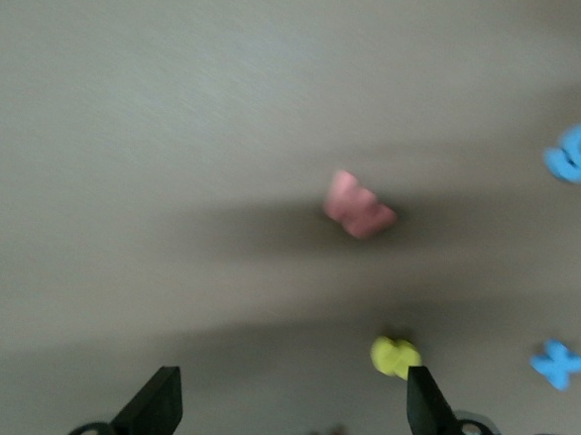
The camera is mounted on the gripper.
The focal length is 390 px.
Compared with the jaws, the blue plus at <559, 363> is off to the right.
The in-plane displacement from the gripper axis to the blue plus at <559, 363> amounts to 6.1 in to the right and 0.9 in down.
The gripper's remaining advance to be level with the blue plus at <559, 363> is 2.5 in.
